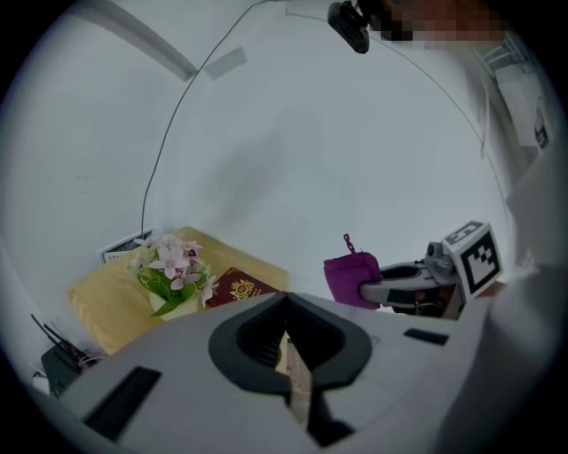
Using depth, how far is the book near [232, 288] from the spot at [164, 218], in cm? Just the number.
Answer: 54.9
From where this photo was taken, how far away is the cloth near [351, 277], in cm? Just the number.
Answer: 17.2
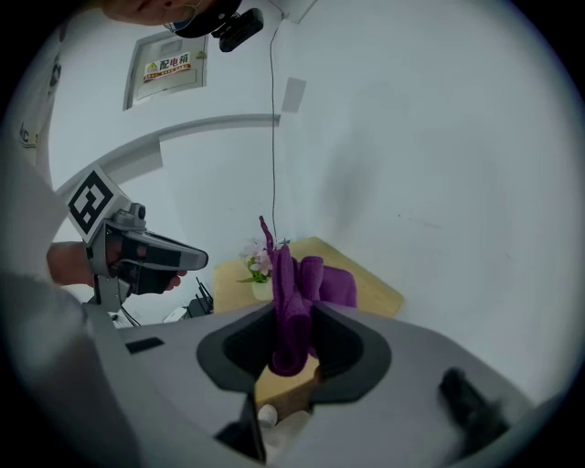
Using depth, how far is the cloth near [292, 301] from the spot at [206, 237], in cm? Just the number.
Answer: 81.7
From where this photo was taken, how far away is the cloth near [292, 301], in cm? Just the number.
Answer: 9.4
